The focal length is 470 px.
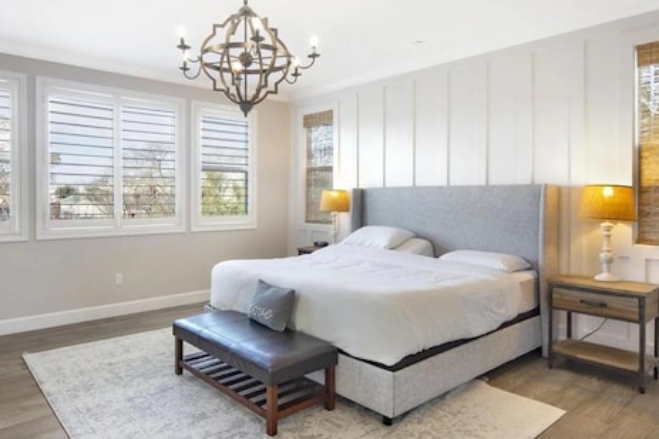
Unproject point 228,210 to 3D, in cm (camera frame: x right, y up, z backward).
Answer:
(-130, 12, -584)

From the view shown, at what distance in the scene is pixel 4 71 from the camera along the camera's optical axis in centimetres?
402

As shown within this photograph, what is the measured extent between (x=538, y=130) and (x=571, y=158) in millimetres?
366

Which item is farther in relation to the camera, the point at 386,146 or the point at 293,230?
the point at 293,230

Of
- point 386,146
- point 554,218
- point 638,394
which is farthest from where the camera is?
point 386,146

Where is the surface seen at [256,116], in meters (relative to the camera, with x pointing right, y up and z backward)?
(-0.96, 1.35, -6.04)

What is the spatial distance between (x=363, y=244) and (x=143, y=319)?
2411mm

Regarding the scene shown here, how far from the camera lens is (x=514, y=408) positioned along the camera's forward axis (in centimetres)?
294

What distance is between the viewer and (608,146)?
3.83m

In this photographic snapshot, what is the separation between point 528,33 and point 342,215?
2.64m

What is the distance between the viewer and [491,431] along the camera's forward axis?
2.63 metres

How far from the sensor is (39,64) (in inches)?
166

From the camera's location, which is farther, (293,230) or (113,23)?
(293,230)

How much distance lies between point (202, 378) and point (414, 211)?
2815mm

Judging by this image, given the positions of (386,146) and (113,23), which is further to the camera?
(386,146)

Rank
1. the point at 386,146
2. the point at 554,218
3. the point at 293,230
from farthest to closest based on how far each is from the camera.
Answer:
1. the point at 293,230
2. the point at 386,146
3. the point at 554,218

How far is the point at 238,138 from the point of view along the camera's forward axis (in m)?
5.91

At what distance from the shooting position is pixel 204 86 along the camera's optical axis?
550cm

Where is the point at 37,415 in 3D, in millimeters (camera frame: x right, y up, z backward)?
(-1727, -1159, -2556)

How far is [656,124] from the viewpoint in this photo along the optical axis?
3.67 m

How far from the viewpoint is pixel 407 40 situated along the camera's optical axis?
4.32 meters

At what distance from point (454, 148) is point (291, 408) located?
122 inches

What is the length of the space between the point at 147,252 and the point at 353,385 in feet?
10.7
